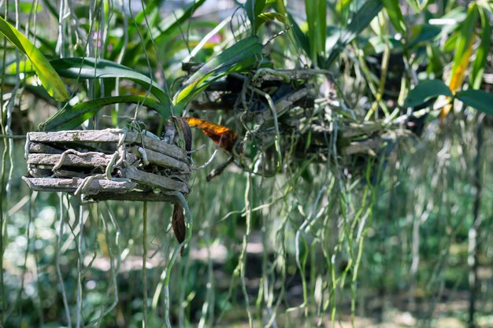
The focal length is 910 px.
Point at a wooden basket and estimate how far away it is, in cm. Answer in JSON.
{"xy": [106, 165], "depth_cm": 84.4}
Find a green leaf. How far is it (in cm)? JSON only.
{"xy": [93, 107], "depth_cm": 96.0}
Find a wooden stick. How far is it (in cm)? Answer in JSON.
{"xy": [77, 182], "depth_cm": 85.0}
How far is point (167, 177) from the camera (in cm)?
90.1
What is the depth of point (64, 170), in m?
0.863
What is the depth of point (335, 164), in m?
1.258
